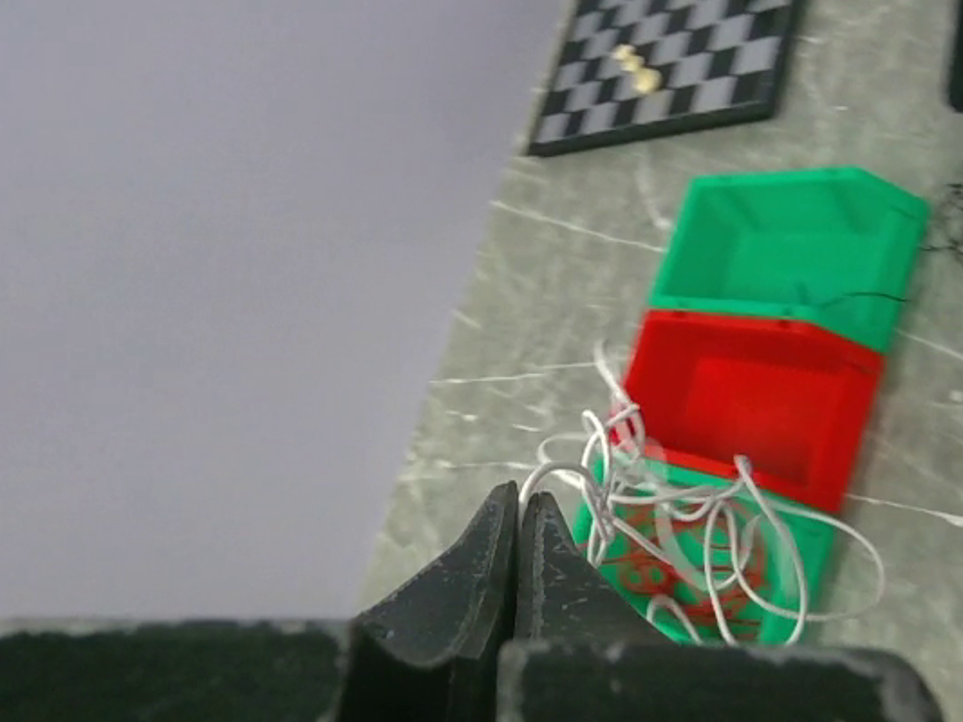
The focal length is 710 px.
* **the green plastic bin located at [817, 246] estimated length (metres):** 0.19
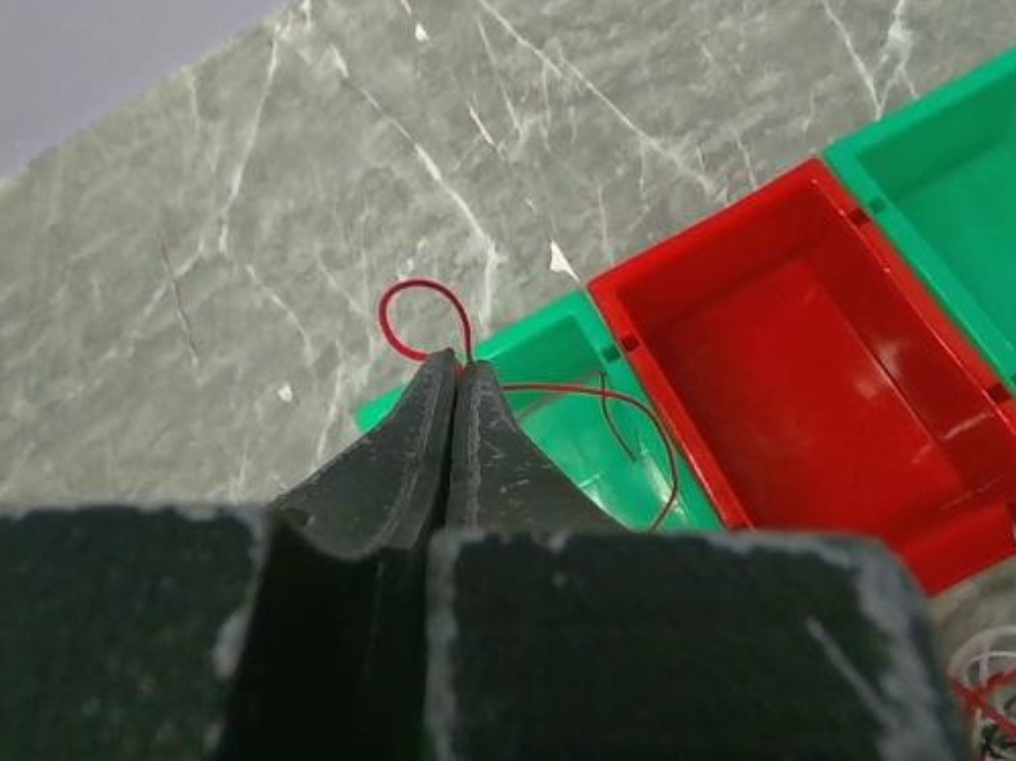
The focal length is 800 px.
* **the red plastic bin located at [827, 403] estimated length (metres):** 0.18
